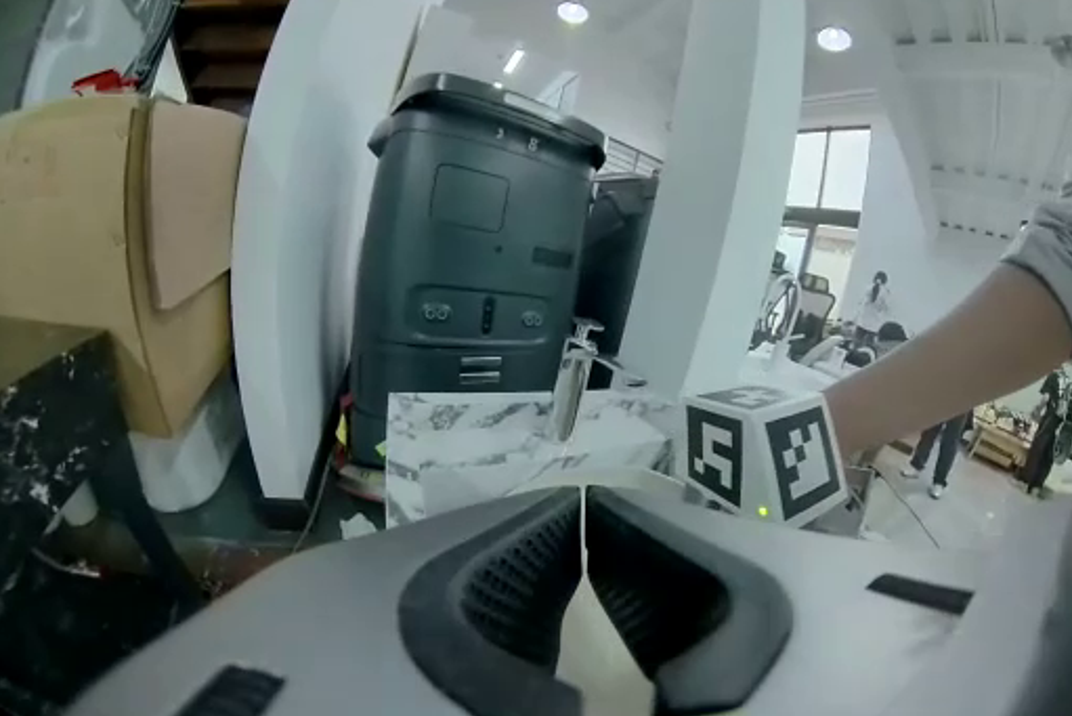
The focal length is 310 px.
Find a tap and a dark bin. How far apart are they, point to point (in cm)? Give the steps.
Tap: pixel (569, 378), depth ≈ 41.7 cm
Dark bin: pixel (481, 263), depth ≈ 69.2 cm
Offset in the image plane ≈ 30.5 cm
Depth offset = 69.2 - 41.7 = 27.5 cm
Distance = √(offset in the image plane² + depth offset²) = √(30.5² + 27.5²) = 41.1 cm
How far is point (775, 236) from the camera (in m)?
0.69
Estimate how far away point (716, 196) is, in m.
0.63
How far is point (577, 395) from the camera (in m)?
0.43
